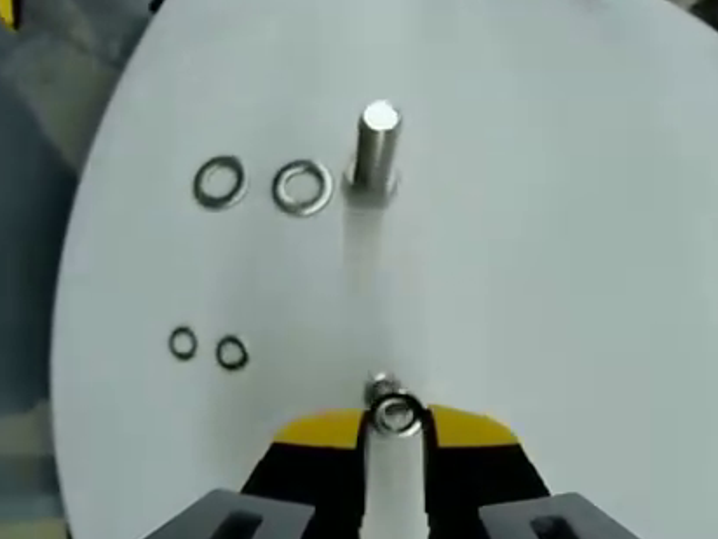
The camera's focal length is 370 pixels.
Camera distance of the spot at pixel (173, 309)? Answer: Around 7.5 inches
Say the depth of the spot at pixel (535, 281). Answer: Around 8.0 inches
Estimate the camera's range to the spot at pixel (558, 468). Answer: Around 6.9 inches
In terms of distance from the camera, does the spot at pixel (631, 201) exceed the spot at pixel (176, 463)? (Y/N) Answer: Y
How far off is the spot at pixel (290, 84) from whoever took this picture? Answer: Around 9.1 inches
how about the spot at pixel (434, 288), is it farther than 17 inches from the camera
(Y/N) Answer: N
